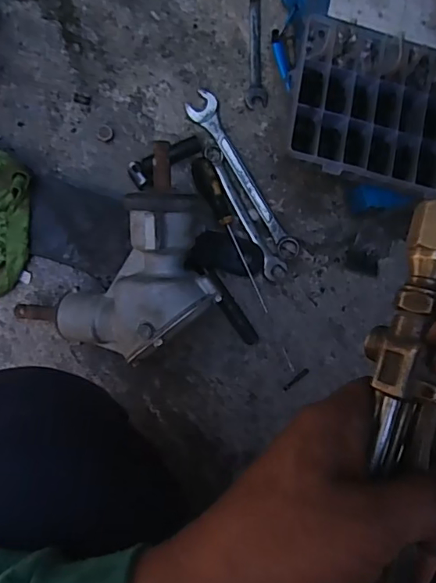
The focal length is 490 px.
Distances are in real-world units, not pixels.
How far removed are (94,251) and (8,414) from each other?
30.6 centimetres

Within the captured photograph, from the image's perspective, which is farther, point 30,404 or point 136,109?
point 136,109

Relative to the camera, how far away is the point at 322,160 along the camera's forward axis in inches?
17.17

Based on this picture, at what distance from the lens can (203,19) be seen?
1.695 feet

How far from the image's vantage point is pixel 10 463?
9.07 inches

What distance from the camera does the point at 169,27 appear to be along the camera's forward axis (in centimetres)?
52.3

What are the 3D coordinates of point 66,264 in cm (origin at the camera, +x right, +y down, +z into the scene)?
(-16.2, -2.9, 53.6)

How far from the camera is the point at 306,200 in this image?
53.9cm

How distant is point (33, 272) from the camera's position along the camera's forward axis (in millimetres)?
550

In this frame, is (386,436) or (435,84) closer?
(386,436)

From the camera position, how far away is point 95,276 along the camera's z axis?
1.753ft

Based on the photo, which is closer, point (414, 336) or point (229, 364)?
point (414, 336)

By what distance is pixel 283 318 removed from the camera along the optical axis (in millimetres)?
563

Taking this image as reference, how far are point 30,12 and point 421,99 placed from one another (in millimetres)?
421

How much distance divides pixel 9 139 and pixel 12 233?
0.105 m

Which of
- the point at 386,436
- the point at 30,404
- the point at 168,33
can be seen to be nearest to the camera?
the point at 386,436

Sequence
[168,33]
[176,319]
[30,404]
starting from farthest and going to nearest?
[168,33] → [176,319] → [30,404]

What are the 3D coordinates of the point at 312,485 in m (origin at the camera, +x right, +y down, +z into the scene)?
(0.036, 0.074, 0.184)

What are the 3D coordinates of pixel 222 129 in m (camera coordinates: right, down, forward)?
(0.005, -0.180, 0.545)

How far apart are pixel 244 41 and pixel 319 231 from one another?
219 millimetres

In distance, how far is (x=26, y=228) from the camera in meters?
0.526

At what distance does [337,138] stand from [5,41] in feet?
1.208

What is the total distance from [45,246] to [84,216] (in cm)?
5.5
